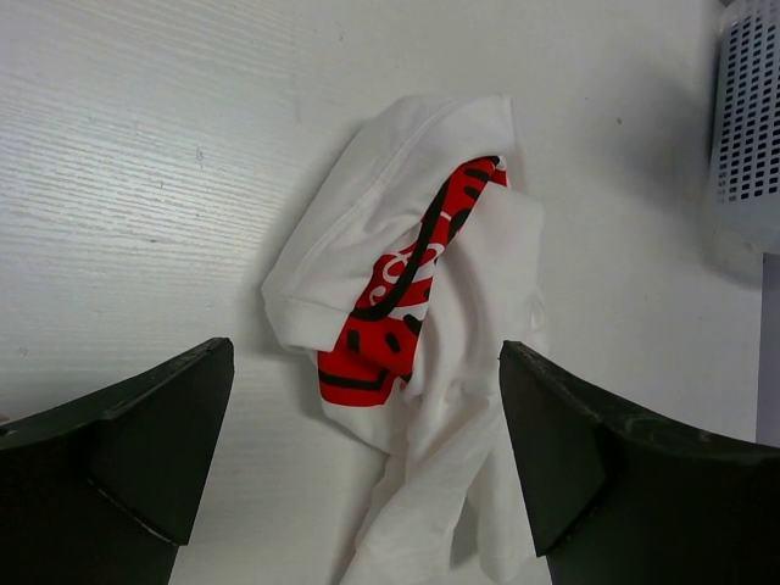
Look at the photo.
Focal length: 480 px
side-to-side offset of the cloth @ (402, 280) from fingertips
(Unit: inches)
0.6 inches to the right.

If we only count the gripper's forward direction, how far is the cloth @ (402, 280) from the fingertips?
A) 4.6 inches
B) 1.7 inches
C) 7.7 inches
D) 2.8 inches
D

